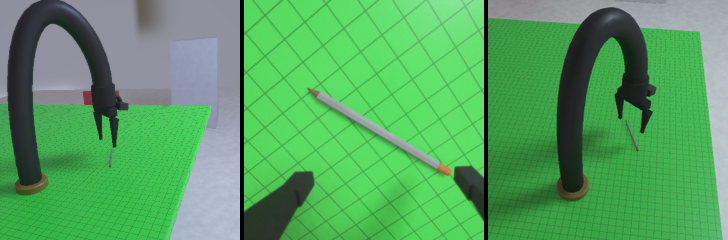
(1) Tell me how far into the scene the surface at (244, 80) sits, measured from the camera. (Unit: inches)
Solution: 6.3 in
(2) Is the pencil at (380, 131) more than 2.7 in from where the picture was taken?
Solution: Yes
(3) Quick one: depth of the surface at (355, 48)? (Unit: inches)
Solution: 5.7 in
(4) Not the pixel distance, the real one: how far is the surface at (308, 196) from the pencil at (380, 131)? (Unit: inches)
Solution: 3.6 in
